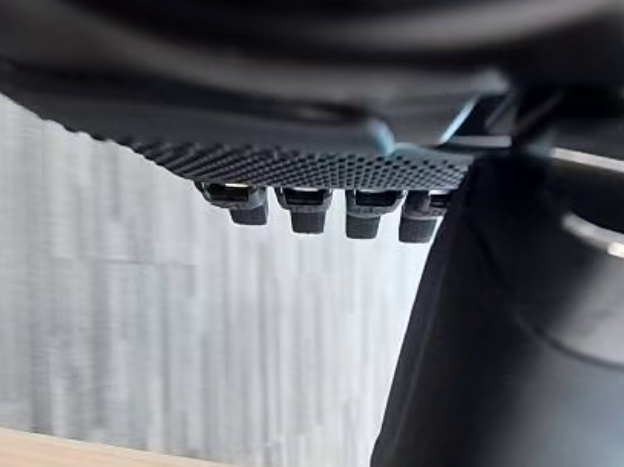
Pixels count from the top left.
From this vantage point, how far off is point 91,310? approximately 31.3 inches
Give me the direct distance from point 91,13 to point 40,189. approximately 31.6 inches
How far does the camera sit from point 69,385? approximately 29.4 inches
